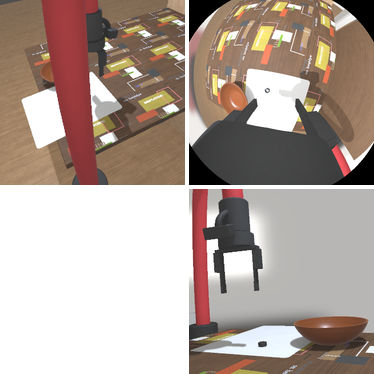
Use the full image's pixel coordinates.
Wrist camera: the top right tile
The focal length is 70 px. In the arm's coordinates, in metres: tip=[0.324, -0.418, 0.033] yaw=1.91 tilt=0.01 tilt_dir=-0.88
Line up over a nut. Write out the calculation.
Nut: at (266, 91)
Spot straight below the gripper: (278, 88)
Error right in the image ≈ -0.042 m
Error up in the image ≈ -0.011 m
Image right, in the arm's axes = (cos(yaw), sin(yaw)) = (cos(1.91), sin(1.91)) = (-0.333, 0.943)
Image up, in the arm's axes = (-sin(yaw), cos(yaw)) = (-0.943, -0.333)
Move = error right · image right + error up · image up = -0.042 · (-0.333, 0.943) + (-0.011) · (-0.943, -0.333) = (0.024, -0.036) m
New position = tip + move = (0.324, -0.418) + (0.024, -0.036) = (0.348, -0.454) m
Length of the move = √(0.024² + (-0.036)²) = 0.043 m
Lined up to begin with (within 0.02 m)? 0.043 ≥ 0.02, so no
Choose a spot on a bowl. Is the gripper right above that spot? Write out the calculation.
Bowl: at (233, 97)
Spot straight below the gripper: (278, 88)
Error right in the image ≈ -0.205 m
Error up in the image ≈ -0.037 m
Image right, in the arm's axes = (cos(yaw), sin(yaw)) = (cos(1.91), sin(1.91)) = (-0.333, 0.943)
Image up, in the arm's axes = (-sin(yaw), cos(yaw)) = (-0.943, -0.333)
Move = error right · image right + error up · image up = -0.205 · (-0.333, 0.943) + (-0.037) · (-0.943, -0.333) = (0.103, -0.181) m
New position = tip + move = (0.324, -0.418) + (0.103, -0.181) = (0.427, -0.599) m
Length of the move = √(0.103² + (-0.181)²) = 0.208 m
Lined up (within 0.02 m)? 0.208 ≥ 0.02, so no
